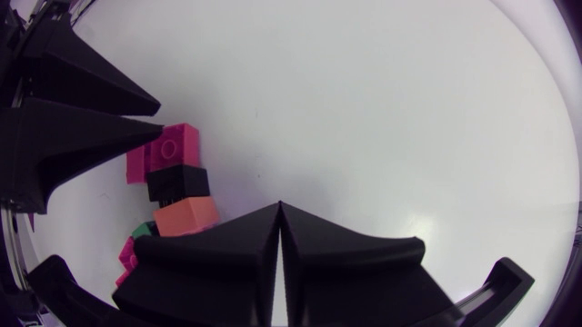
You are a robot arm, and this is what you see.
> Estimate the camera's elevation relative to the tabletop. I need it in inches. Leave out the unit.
5.3
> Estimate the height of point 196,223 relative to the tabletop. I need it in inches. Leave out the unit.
0.9
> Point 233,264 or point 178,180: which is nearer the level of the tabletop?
point 178,180
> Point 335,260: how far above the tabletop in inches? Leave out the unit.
3.3
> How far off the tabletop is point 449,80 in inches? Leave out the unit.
0.0
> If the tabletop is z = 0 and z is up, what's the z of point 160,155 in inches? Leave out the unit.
0.9
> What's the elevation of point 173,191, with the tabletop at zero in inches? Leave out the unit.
1.2
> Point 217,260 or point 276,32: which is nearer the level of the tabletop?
point 276,32
